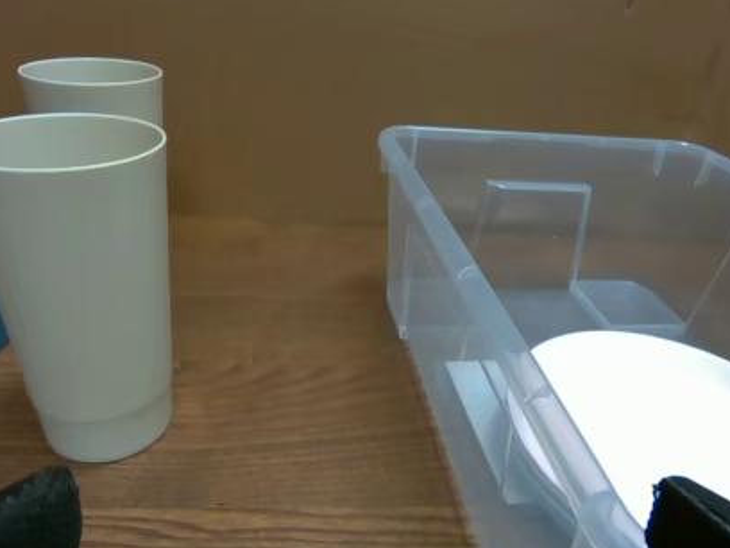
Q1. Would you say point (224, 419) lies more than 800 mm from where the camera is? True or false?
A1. false

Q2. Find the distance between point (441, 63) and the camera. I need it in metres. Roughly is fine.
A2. about 0.55 m

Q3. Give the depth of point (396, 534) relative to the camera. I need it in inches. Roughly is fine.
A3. about 11 in

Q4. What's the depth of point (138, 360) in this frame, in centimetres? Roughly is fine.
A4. about 29 cm

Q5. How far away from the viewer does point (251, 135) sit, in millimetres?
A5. about 573 mm

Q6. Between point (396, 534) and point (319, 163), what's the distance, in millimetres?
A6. about 394 mm

